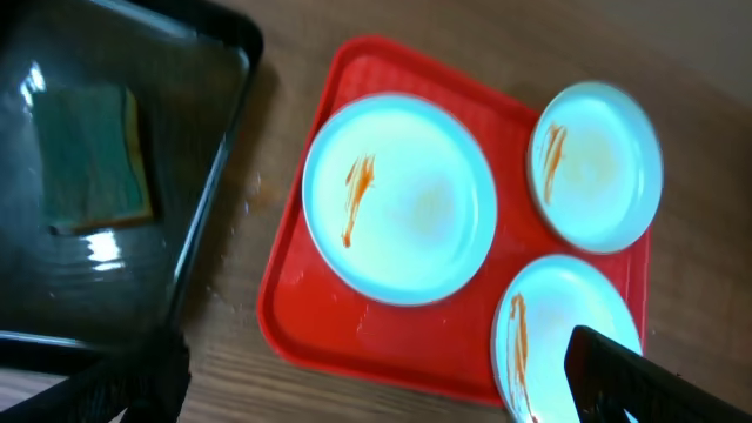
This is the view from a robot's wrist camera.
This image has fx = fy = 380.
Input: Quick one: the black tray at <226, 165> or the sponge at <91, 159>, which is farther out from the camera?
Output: black tray
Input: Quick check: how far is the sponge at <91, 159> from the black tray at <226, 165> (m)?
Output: 0.09
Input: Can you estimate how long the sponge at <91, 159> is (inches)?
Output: 4
